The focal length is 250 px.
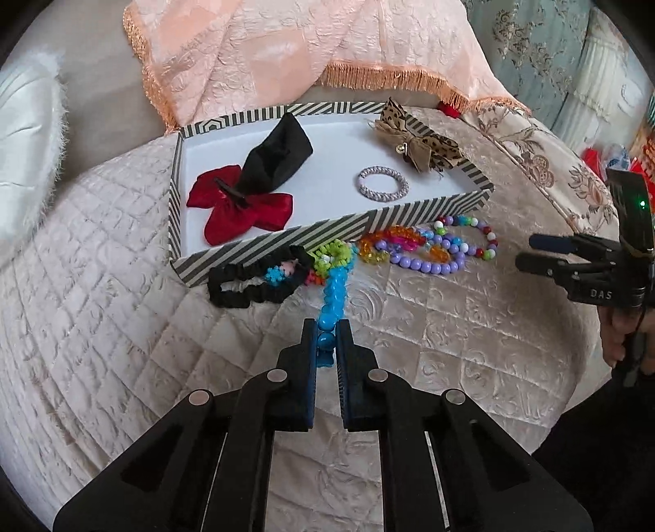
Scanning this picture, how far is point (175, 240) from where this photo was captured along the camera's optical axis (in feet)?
0.528

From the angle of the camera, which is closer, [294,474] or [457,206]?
[294,474]

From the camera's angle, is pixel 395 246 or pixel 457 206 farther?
pixel 457 206

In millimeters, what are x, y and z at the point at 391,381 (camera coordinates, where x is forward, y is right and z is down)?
(75, 22, 37)

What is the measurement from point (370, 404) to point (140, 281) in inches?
7.86

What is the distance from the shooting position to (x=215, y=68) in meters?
0.281

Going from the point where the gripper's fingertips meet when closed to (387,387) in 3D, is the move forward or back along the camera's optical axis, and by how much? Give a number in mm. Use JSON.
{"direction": "back", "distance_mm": 59}

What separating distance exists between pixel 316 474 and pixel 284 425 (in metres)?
0.081

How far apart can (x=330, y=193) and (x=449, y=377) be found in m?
0.192

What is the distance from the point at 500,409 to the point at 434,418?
5.19 inches

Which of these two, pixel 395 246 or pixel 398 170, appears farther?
pixel 398 170

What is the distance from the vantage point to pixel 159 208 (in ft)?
0.717

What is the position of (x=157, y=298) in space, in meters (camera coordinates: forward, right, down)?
(0.165, -0.129, 0.023)

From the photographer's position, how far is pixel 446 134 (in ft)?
1.253

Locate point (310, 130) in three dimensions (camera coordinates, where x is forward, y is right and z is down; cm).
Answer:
(31.3, -1.9, -19.2)

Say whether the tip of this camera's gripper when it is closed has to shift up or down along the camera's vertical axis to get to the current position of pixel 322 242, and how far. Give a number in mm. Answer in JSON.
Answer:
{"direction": "up", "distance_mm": 55}

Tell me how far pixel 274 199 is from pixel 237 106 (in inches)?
10.11

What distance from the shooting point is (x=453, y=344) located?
0.530ft

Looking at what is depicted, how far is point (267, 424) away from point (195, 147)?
1.096 ft

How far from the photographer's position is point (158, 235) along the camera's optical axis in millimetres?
199

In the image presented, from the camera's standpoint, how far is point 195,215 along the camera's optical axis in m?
0.210

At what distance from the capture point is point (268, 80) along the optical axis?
32.1cm

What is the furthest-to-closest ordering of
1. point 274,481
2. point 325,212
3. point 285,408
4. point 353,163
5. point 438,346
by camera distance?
point 353,163, point 325,212, point 438,346, point 274,481, point 285,408

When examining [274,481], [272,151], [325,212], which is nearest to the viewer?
[274,481]

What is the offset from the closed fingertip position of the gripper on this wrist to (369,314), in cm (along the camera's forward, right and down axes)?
(4.3, 3.2, -0.3)

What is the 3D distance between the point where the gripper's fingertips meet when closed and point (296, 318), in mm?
42

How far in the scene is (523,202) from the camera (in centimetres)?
29.2
